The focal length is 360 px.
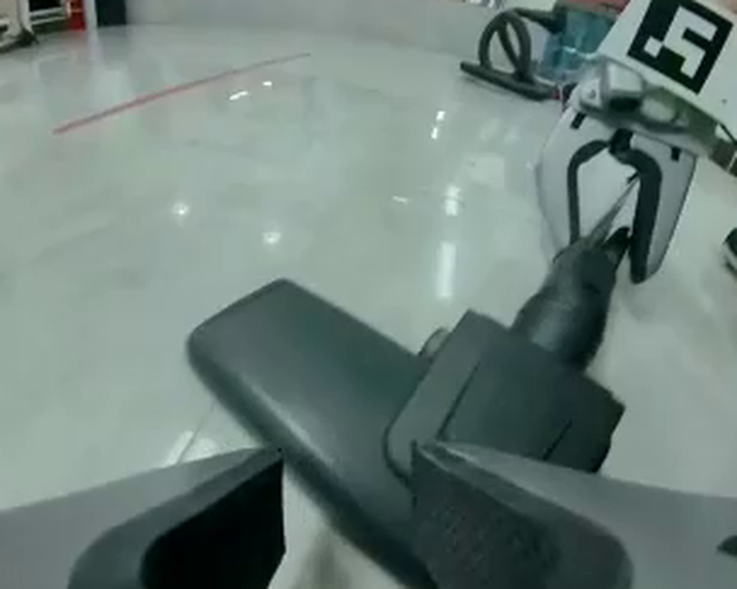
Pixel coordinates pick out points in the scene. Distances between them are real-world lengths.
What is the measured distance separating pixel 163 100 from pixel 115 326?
494mm

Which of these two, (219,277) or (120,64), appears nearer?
(219,277)

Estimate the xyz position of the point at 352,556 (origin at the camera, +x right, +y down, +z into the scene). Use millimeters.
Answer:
(-5, 100, 123)

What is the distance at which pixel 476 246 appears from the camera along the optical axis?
0.297 m

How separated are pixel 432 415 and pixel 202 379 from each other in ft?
0.366

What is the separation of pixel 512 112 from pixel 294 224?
690mm

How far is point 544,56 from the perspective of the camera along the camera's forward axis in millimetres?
1117

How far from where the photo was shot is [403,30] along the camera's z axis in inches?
67.13

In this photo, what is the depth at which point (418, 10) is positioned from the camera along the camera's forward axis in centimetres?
162.8

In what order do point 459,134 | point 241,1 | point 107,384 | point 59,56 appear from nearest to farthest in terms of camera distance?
1. point 107,384
2. point 459,134
3. point 59,56
4. point 241,1

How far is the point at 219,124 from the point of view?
42.8 cm

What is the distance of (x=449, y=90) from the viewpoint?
80.4cm

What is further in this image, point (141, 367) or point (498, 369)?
point (141, 367)

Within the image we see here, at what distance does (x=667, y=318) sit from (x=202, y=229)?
15.17 inches

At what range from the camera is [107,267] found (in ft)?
0.688

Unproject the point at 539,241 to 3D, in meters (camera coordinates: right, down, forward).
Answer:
(0.159, -0.048, 0.321)

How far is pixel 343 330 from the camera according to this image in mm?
180

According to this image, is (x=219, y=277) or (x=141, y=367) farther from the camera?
(x=219, y=277)

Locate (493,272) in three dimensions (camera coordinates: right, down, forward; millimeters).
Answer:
(96, -16, 273)

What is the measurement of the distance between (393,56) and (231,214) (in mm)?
1231

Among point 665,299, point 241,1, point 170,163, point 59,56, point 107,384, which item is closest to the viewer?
point 107,384

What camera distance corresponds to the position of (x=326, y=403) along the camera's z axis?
5.95 inches

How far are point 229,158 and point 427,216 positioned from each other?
0.711 ft
